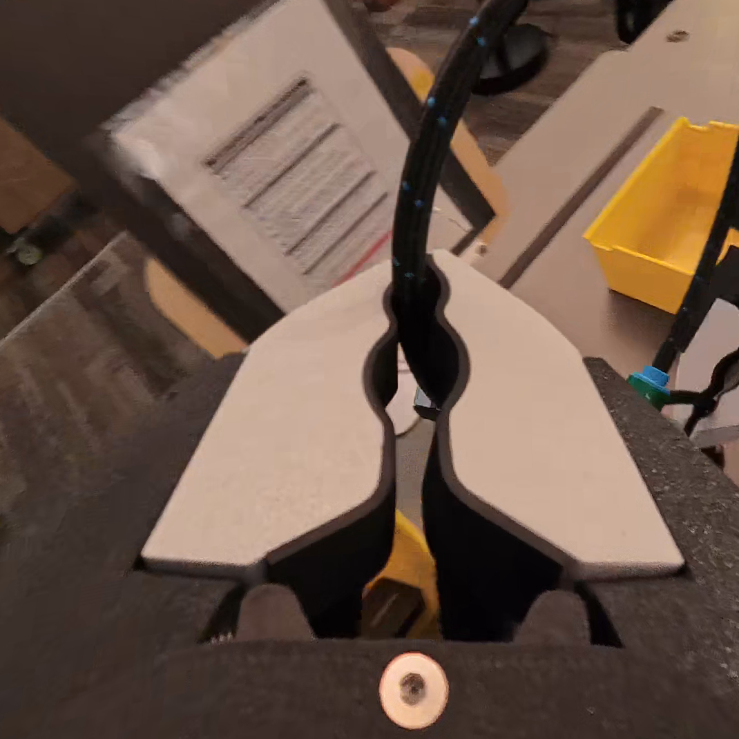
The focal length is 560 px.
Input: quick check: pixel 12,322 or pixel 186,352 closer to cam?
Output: pixel 186,352
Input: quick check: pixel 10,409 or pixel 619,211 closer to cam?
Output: pixel 619,211
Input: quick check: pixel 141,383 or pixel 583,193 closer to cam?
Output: pixel 583,193
